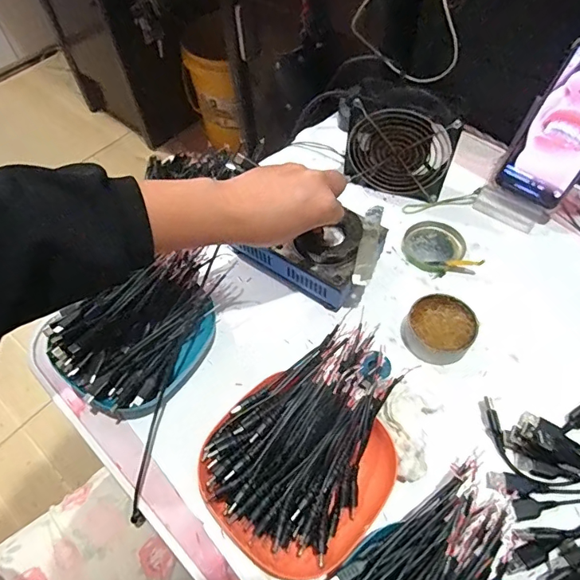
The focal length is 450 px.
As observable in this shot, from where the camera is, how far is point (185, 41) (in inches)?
44.80

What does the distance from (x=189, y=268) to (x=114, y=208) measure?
13.1 centimetres

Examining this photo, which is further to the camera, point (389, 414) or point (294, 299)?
point (294, 299)

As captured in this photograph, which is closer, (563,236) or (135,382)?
(135,382)

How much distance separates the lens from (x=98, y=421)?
410mm

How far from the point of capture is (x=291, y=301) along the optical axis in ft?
1.556

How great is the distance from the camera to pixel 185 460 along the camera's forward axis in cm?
38.6

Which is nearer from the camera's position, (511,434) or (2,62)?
(511,434)

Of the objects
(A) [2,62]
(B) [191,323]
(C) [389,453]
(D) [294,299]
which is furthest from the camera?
(A) [2,62]

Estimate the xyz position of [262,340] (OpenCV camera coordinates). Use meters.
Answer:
(-0.027, 0.050, 0.446)

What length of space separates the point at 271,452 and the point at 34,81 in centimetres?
172.7

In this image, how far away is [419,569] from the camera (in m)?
0.307

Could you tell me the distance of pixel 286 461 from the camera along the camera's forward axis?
0.353 metres

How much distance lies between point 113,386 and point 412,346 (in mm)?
276

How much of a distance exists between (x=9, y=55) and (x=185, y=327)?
5.373ft

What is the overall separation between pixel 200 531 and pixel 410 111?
436mm

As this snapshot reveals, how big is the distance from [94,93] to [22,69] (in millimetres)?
364

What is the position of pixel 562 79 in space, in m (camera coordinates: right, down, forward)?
(0.285, -0.220, 0.473)

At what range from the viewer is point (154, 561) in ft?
1.313

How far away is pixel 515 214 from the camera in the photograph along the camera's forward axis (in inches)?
20.61

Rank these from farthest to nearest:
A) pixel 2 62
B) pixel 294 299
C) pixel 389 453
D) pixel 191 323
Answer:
pixel 2 62 → pixel 294 299 → pixel 191 323 → pixel 389 453

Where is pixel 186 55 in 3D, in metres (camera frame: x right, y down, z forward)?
(-0.259, -0.589, 1.136)

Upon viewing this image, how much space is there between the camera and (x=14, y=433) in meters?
0.918
